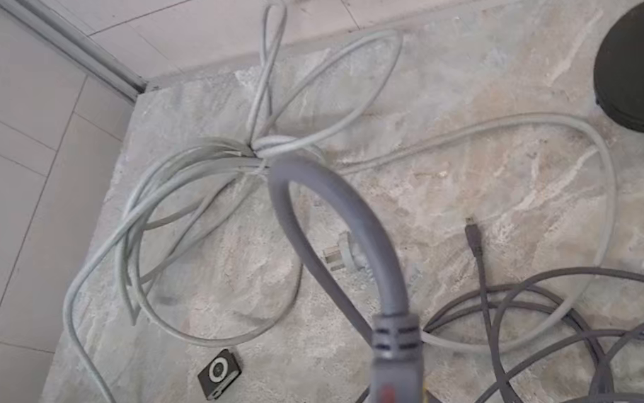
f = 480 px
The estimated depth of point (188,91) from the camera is 30 in.
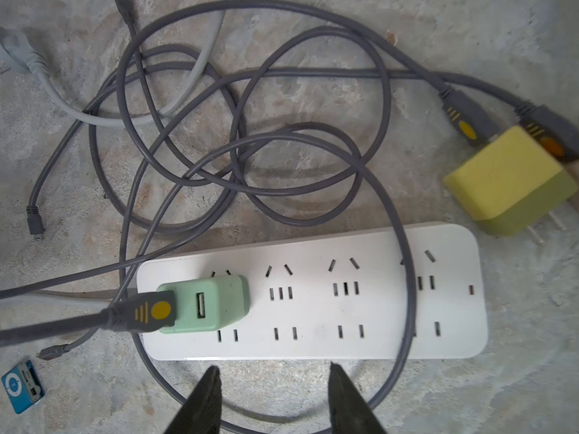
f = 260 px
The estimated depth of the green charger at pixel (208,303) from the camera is 5 in.
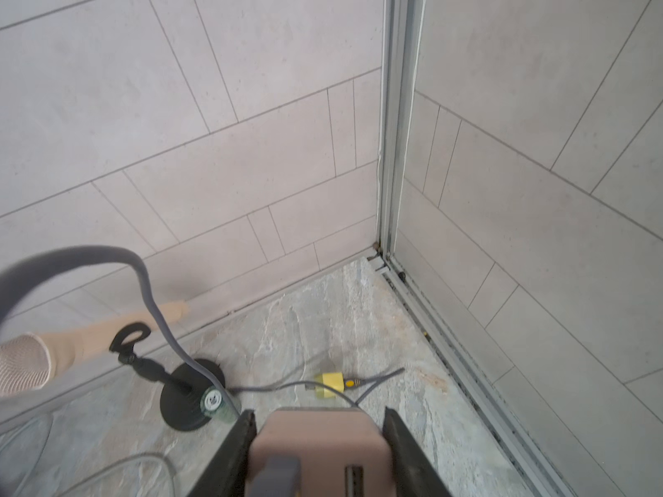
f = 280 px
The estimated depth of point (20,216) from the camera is 12 in.
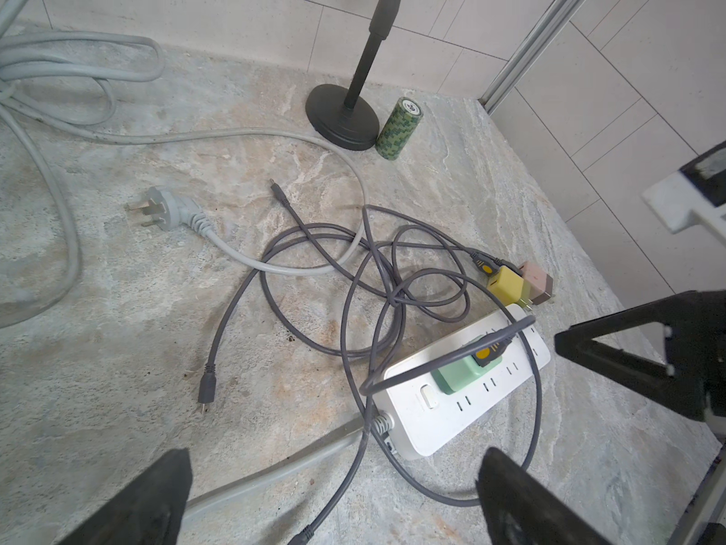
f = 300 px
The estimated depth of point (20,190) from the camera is 9 in.
